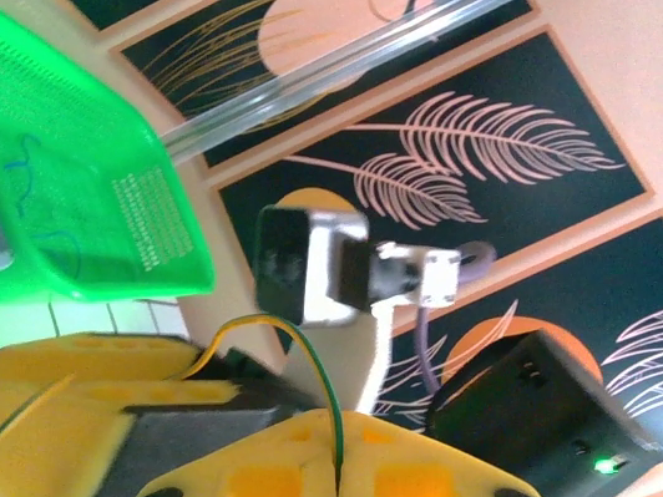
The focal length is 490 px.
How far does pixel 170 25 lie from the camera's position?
0.632 metres

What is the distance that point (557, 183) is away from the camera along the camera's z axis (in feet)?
2.530

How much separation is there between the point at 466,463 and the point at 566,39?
0.904 m

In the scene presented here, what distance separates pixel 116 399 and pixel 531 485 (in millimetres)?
139

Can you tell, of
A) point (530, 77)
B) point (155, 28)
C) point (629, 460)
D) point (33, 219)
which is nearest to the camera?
point (629, 460)

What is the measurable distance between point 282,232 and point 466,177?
667 millimetres

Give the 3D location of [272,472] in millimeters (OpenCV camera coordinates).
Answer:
(-9, 33, 71)

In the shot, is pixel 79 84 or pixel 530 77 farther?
pixel 530 77

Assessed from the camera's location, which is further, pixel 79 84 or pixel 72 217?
pixel 72 217

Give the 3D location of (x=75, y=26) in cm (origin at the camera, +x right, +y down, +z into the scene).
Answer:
(-30.1, -26.0, 57.2)

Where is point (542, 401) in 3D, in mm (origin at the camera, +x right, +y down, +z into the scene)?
(73, 53, 170)

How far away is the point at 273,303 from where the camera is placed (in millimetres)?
182

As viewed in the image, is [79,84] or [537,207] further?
[537,207]

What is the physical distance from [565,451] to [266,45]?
717 millimetres

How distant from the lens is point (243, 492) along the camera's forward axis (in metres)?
0.071

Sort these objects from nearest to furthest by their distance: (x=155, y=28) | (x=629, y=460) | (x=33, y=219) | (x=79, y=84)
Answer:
1. (x=629, y=460)
2. (x=33, y=219)
3. (x=79, y=84)
4. (x=155, y=28)

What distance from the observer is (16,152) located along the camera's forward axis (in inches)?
19.79

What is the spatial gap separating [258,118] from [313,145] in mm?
108

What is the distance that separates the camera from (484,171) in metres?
0.792

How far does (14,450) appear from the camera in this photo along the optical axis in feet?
0.356

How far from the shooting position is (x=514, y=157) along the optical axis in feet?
2.588

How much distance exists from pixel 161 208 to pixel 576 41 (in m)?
0.704

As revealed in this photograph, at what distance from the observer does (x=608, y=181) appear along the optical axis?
2.494 feet
